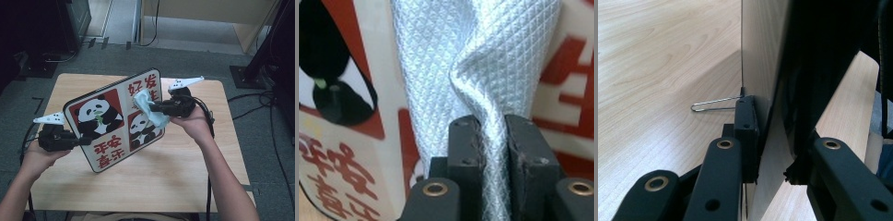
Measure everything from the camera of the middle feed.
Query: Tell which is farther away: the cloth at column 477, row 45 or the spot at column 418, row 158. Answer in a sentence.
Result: The spot at column 418, row 158, it's more distant.
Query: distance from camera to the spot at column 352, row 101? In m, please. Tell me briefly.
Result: 0.195 metres, roughly.
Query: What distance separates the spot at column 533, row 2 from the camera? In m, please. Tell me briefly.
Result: 0.081 metres or so.
